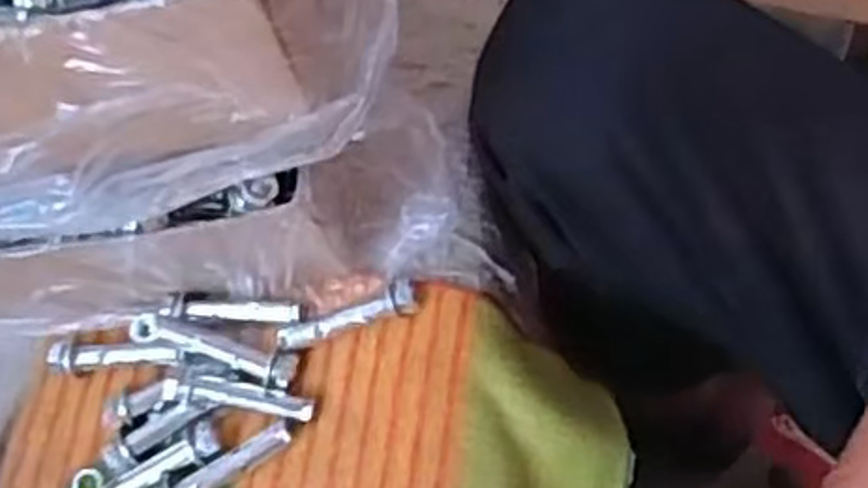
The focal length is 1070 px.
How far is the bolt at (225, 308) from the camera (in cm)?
43.3
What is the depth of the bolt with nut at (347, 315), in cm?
43.1
